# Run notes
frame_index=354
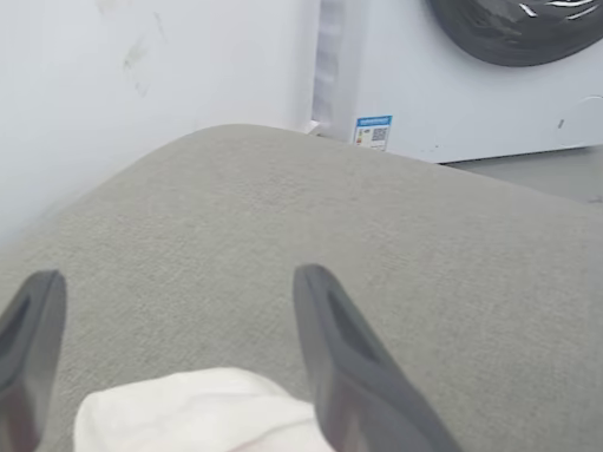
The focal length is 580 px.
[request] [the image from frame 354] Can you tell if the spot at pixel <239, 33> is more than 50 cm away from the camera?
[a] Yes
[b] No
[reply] a
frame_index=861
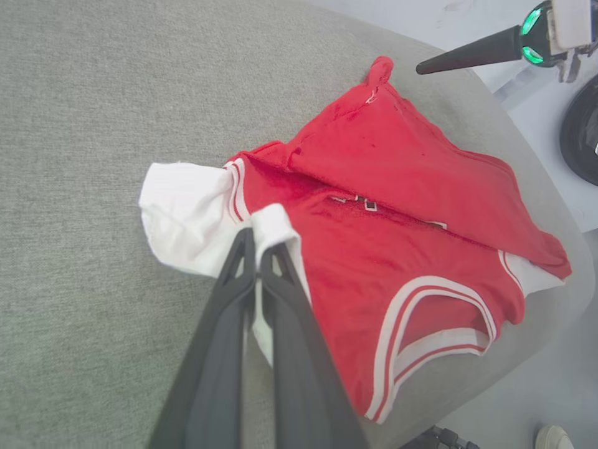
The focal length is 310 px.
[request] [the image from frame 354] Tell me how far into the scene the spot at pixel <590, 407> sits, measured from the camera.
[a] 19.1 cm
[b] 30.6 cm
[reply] b
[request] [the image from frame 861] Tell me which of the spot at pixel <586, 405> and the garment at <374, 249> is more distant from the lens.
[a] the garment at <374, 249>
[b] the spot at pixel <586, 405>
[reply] b
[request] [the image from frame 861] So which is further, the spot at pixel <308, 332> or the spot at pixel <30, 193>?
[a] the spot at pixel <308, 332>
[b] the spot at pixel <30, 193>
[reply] b
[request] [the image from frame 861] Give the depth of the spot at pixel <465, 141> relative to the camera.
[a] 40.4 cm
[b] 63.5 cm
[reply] a
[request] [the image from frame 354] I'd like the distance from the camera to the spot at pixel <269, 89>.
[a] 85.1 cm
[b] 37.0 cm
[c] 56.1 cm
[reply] a
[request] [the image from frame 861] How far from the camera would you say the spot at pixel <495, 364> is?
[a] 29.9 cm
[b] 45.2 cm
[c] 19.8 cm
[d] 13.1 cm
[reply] a
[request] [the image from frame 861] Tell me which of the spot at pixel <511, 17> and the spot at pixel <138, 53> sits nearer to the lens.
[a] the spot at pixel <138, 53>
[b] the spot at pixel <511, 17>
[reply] a
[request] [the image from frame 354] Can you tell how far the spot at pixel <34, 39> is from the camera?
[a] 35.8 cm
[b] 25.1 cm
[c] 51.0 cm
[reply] c
